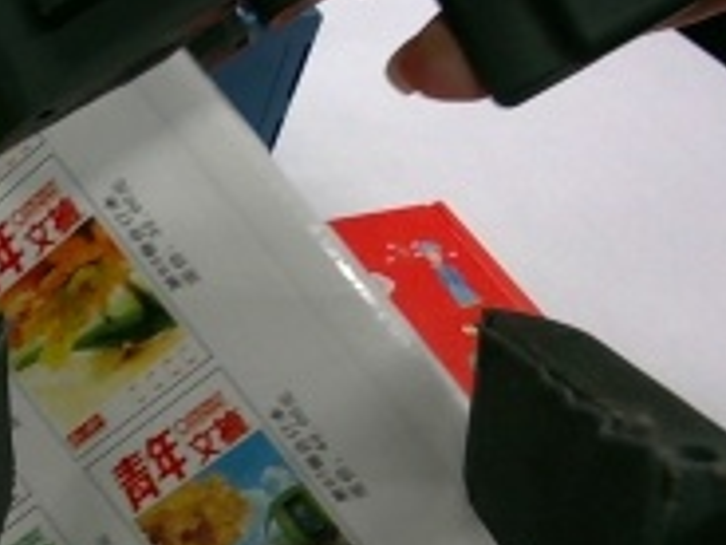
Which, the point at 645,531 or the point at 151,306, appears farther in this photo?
the point at 151,306

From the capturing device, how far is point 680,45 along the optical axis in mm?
722

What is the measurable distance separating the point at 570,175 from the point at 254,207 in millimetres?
416

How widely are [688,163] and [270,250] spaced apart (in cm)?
50.4

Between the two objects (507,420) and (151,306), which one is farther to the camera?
(151,306)

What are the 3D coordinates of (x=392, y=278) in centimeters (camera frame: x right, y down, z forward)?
(0.9, 0.2, 31.3)

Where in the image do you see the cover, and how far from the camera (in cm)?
(167, 428), 11.9 cm

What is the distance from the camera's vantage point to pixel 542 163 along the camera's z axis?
0.51 metres

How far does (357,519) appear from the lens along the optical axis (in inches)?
4.76

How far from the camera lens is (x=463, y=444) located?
121 millimetres

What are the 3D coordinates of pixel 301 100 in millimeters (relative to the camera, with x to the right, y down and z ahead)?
(-34, -92, 468)

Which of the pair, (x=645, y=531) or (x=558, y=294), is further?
(x=558, y=294)

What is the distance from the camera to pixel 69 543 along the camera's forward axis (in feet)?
0.39

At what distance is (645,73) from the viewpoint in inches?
25.93

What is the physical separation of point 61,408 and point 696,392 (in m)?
0.35

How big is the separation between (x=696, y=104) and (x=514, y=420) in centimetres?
60.3

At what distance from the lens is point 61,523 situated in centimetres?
11.9

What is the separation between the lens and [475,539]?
4.81 inches
